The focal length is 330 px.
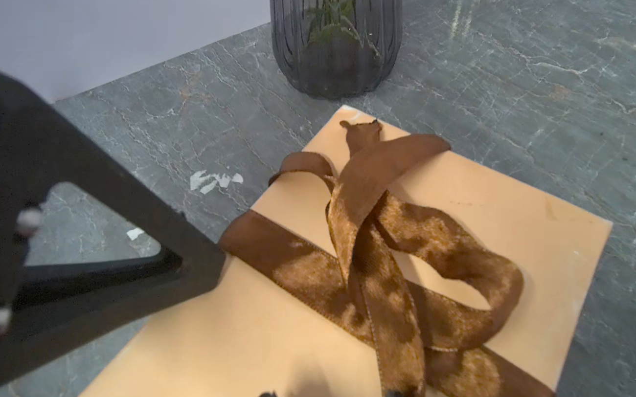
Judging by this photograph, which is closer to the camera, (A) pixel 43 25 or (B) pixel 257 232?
(B) pixel 257 232

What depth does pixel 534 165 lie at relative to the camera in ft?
0.72

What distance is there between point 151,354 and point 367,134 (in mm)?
121

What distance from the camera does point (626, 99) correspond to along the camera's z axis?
0.24m

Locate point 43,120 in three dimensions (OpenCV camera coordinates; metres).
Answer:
(-0.055, -0.014, 0.069)

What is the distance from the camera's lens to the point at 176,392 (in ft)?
0.33

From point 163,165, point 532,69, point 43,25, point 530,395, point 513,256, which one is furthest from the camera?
point 43,25

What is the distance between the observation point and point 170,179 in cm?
24.3

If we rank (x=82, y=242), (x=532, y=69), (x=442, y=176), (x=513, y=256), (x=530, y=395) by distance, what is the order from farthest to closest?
(x=532, y=69) > (x=82, y=242) > (x=442, y=176) > (x=513, y=256) > (x=530, y=395)

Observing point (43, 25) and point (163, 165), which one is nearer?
point (163, 165)

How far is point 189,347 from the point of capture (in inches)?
4.25

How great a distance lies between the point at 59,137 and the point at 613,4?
17.31 inches

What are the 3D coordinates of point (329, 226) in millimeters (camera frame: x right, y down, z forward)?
(4, 10, 124)

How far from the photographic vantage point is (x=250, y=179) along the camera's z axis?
0.24 meters

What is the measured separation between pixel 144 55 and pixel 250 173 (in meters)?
0.20

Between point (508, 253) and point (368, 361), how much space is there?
0.06m

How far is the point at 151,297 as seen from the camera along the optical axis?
0.10 meters

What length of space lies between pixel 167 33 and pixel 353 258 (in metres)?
0.33

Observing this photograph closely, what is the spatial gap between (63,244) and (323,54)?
21.3 cm

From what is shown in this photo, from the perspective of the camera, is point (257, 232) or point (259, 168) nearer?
point (257, 232)

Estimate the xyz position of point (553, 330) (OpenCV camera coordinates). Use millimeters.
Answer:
(75, 40, 100)

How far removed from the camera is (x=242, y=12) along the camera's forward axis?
0.36m

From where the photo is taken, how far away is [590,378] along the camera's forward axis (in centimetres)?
14.7
